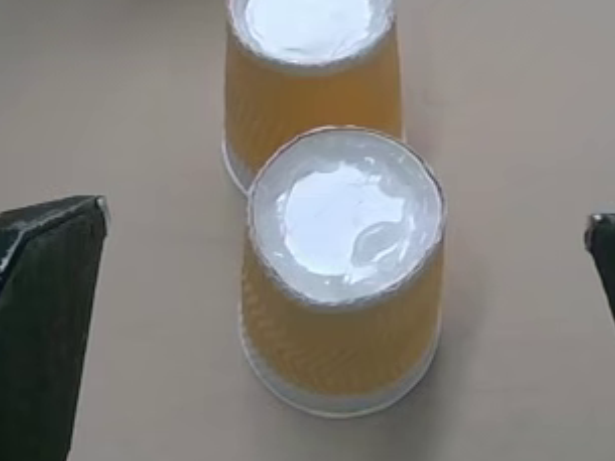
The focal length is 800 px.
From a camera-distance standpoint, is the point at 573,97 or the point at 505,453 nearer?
the point at 505,453

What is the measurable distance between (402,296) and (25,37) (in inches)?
8.85

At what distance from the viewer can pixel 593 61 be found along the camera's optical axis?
0.338 metres

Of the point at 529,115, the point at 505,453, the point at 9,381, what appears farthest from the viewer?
the point at 529,115

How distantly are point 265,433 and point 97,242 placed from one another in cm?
18.2

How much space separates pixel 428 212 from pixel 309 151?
36mm

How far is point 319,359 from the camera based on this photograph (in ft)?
0.760

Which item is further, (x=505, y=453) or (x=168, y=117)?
(x=168, y=117)

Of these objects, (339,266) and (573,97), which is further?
(573,97)

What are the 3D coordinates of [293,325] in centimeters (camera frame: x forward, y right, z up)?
(22.0, -0.4, -2.6)

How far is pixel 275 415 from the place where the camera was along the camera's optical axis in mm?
275

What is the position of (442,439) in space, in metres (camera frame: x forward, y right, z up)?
(0.271, 0.045, -0.070)

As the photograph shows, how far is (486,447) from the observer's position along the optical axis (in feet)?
0.884

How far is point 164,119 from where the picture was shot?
32.6 centimetres

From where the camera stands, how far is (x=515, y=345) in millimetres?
284

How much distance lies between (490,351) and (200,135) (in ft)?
0.461

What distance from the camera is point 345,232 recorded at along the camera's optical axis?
0.213 m

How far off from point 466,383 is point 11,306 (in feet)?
0.747

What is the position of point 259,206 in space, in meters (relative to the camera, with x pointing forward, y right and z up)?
(0.213, -0.013, 0.007)

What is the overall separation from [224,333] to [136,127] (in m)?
0.097

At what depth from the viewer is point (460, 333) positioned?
0.286m

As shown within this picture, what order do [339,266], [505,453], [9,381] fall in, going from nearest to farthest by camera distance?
[9,381]
[339,266]
[505,453]

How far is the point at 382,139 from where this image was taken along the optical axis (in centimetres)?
22.0
